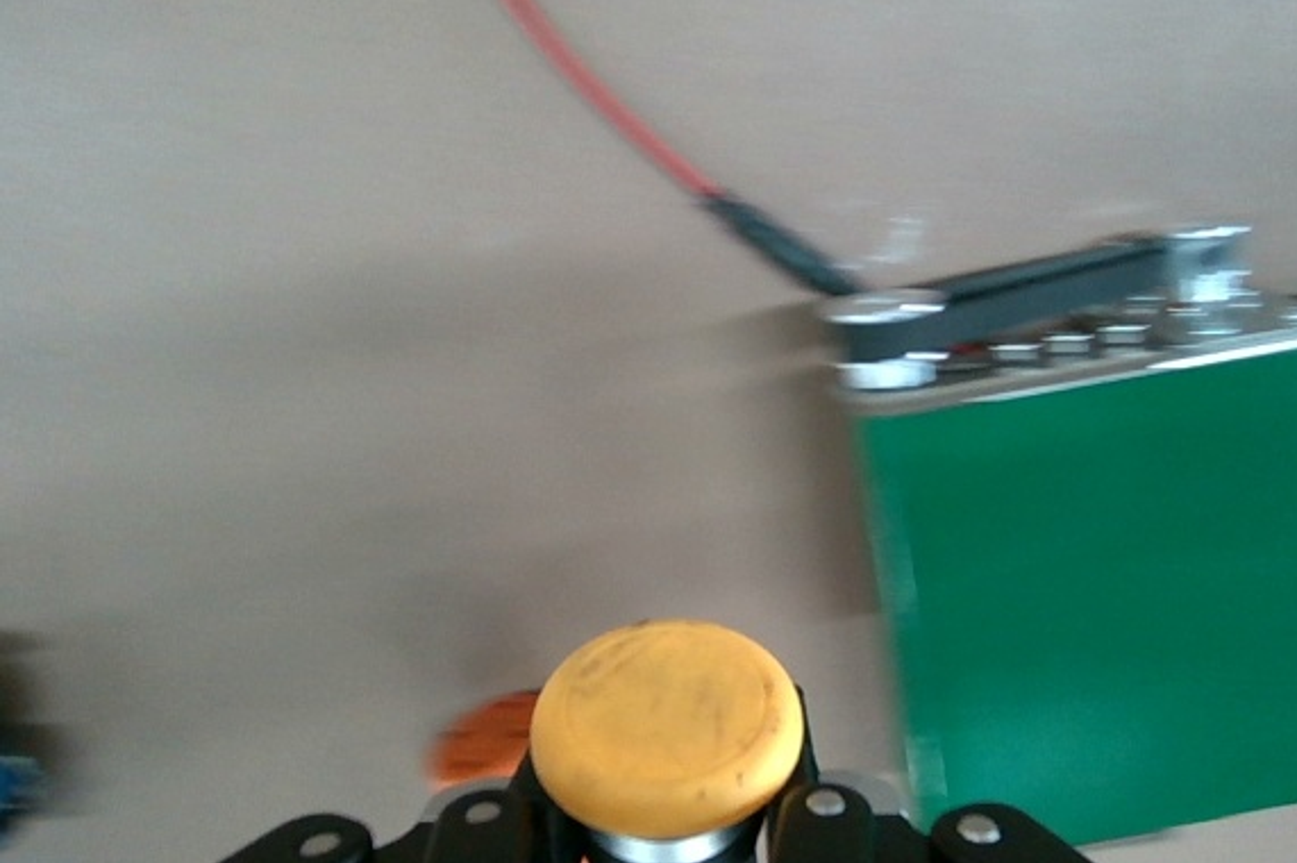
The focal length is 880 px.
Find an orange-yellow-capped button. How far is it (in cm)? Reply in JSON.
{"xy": [668, 723], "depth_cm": 12.3}
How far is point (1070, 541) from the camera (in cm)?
23.9
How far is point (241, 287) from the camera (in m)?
0.274
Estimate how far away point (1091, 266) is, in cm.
24.7
